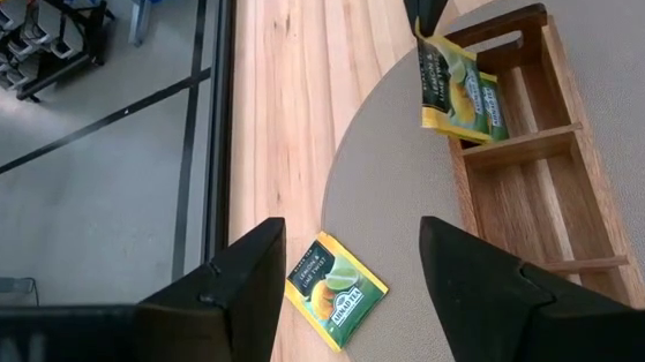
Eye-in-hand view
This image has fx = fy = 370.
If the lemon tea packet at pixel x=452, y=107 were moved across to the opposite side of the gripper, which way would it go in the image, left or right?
Left
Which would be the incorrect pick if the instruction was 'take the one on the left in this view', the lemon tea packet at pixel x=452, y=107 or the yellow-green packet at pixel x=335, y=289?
The lemon tea packet
